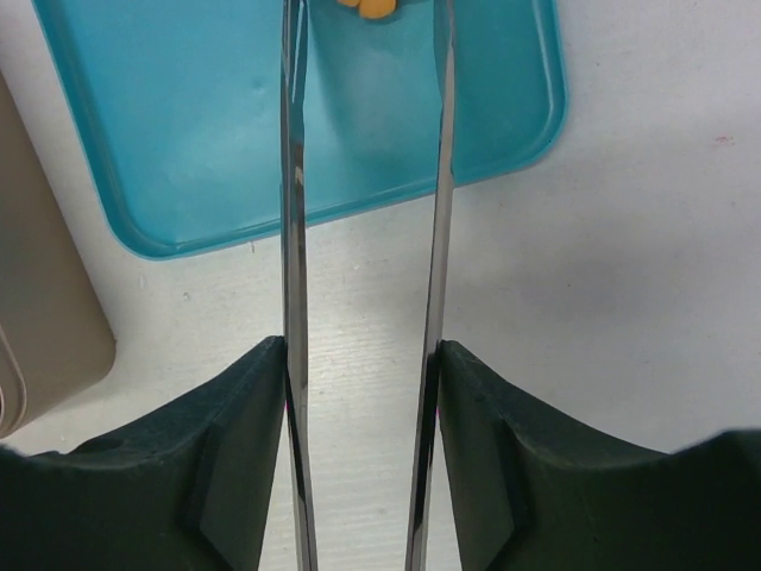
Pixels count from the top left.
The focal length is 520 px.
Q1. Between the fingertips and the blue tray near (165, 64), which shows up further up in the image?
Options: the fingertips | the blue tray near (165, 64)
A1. the blue tray near (165, 64)

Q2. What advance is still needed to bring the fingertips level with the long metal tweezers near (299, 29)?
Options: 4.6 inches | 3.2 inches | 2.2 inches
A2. 4.6 inches

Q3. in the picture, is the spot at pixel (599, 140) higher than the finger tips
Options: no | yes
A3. yes

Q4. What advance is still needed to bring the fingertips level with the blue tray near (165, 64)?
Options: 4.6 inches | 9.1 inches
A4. 4.6 inches

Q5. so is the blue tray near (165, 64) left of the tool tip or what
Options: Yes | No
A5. Yes

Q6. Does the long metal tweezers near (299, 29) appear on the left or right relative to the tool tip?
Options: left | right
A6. left

